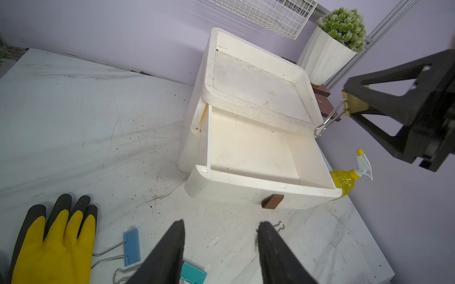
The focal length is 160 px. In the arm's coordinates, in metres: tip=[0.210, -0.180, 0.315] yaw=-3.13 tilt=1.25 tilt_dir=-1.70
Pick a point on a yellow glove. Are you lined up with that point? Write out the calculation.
Yellow glove: at (52, 251)
Going straight down, the gripper lands at: (159, 276)
Gap right in the picture ~ -0.169 m
Gap up in the picture ~ 0.020 m
Picture right, in the arm's axes = (cos(yaw), sin(yaw)) = (cos(-3.13), sin(-3.13)) = (-1.000, -0.012)
Picture up, in the arm's axes = (-sin(yaw), cos(yaw)) = (0.012, -1.000)
Move = gap right * picture right + gap up * picture up = -0.169 * (-1.000, -0.012) + 0.020 * (0.012, -1.000) = (0.169, -0.018) m
Target = tip + move = (0.210, -0.180) + (0.169, -0.018) = (0.379, -0.198) m
Distance to move = sqrt(0.169**2 + (-0.018)**2) = 0.170 m
Lined up (within 0.02 m)? 0.170 >= 0.02, so no
